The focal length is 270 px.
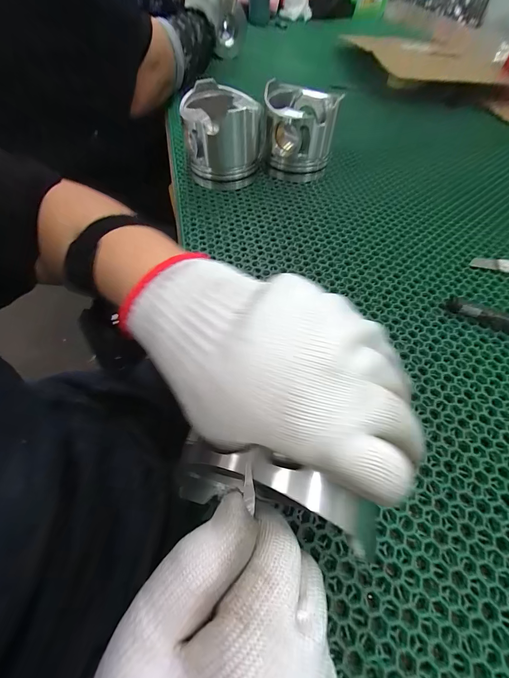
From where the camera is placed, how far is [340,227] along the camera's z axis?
0.383 meters

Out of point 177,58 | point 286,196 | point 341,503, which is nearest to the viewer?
point 341,503

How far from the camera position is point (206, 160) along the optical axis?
390mm

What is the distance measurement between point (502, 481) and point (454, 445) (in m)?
0.038

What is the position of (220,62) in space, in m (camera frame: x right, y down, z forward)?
(-0.090, -0.733, 0.723)

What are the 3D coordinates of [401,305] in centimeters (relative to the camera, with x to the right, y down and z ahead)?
(16.7, -3.8, 31.0)

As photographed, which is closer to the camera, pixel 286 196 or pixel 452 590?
pixel 452 590

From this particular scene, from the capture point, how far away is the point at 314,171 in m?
0.426

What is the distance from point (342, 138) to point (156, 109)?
490mm

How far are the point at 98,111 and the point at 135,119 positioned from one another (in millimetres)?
73

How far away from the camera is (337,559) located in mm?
189

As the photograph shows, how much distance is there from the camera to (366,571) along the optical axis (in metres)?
0.187

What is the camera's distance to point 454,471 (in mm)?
220

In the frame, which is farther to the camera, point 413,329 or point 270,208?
point 270,208

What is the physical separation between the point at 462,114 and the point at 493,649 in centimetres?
89.0

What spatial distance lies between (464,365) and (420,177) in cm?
51.5

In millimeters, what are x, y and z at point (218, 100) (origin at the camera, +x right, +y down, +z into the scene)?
(-52, -346, 396)

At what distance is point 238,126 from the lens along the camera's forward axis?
37.0cm

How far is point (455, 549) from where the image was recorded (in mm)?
194

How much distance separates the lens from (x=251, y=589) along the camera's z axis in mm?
92

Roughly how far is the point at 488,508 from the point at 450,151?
750 mm

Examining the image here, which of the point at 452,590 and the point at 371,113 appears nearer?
the point at 452,590

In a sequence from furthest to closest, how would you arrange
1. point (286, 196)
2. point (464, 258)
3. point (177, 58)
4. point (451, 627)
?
point (177, 58), point (286, 196), point (464, 258), point (451, 627)
